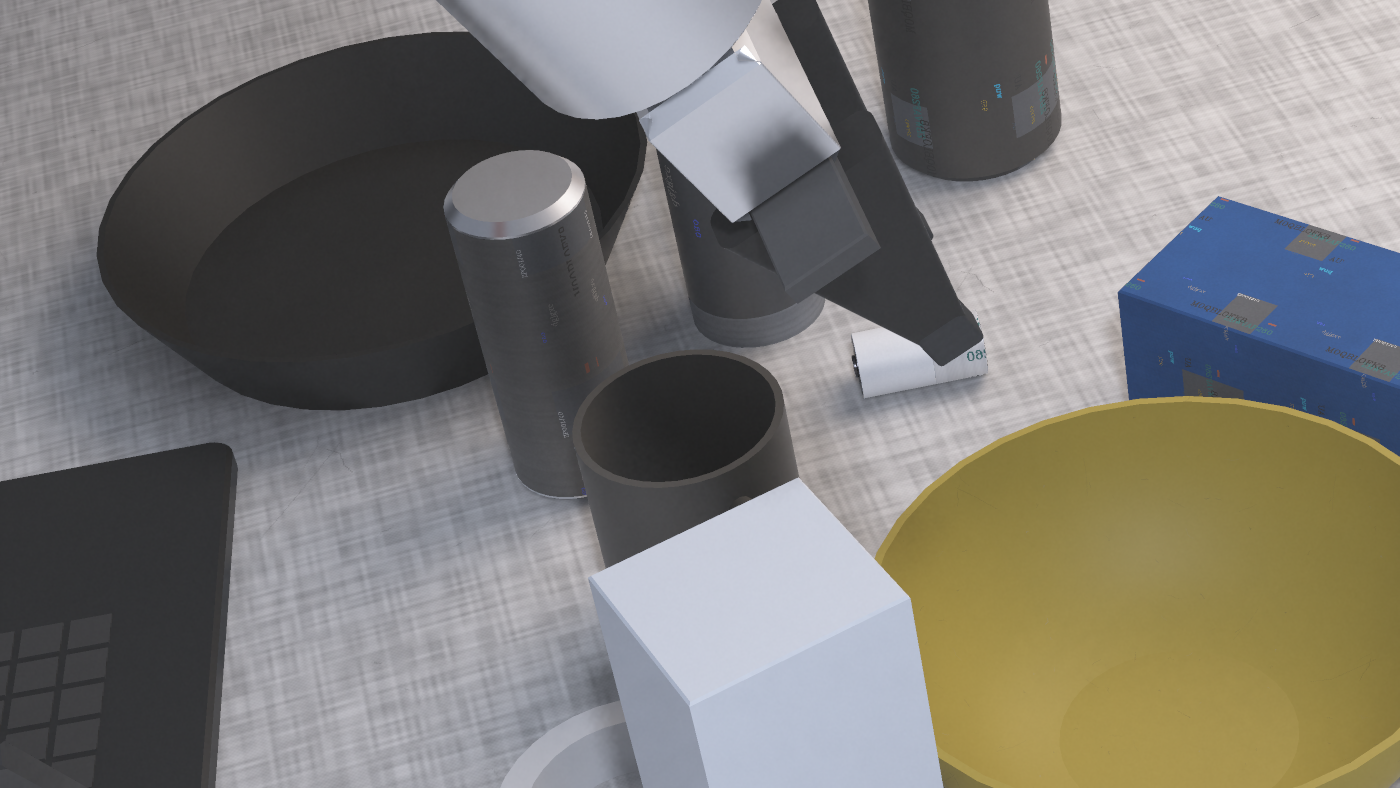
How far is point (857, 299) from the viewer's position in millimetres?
620

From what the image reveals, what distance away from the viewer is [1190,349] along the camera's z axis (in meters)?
1.074

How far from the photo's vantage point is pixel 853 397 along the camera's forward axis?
3.858 feet

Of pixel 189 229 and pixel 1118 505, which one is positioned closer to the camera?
pixel 1118 505

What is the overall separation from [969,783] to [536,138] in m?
0.513

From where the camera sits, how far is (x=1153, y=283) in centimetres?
108.1

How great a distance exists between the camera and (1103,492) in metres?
1.047

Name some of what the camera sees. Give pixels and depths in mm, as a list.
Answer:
- pan (337, 219): 1330 mm

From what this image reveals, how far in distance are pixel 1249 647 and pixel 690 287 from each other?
11.76 inches

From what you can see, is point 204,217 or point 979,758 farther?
point 204,217

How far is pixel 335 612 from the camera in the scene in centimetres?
112.9

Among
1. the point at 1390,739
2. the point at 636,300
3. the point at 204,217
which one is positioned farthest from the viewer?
the point at 204,217

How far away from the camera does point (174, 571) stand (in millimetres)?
1145

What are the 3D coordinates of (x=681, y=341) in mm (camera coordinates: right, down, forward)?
(-8, -22, 1224)

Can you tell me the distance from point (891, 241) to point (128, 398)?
0.709 metres

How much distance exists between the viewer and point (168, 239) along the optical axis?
1.313 metres

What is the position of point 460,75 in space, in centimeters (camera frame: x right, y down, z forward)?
(-10.9, -14.5, 135.9)

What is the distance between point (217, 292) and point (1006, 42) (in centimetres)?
35.9
